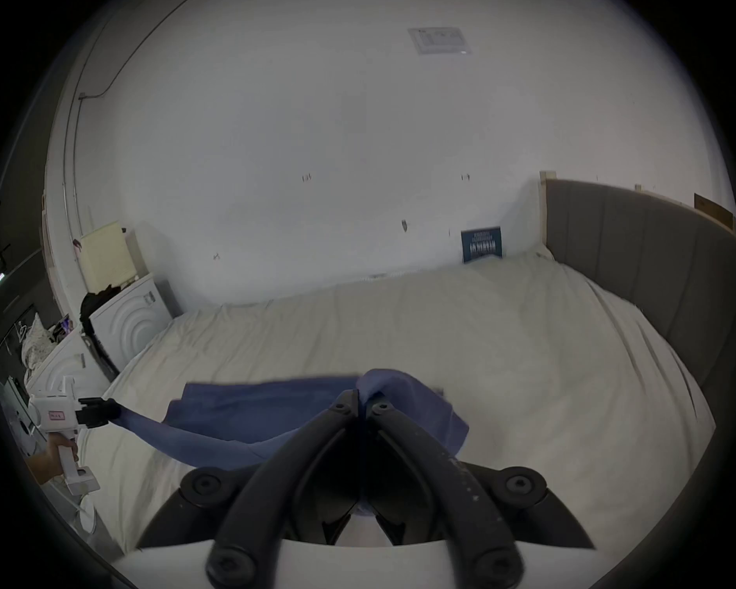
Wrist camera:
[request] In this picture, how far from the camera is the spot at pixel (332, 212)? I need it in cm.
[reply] 85.7 cm.
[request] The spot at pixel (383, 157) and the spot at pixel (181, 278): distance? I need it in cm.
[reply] 140.7 cm.
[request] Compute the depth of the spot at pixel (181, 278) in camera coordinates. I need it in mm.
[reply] 1124 mm.
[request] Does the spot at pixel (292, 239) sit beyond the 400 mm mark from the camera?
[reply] Yep.
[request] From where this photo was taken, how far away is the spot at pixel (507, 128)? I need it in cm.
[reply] 59.9 cm.
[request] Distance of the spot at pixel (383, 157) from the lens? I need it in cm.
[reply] 73.7 cm.
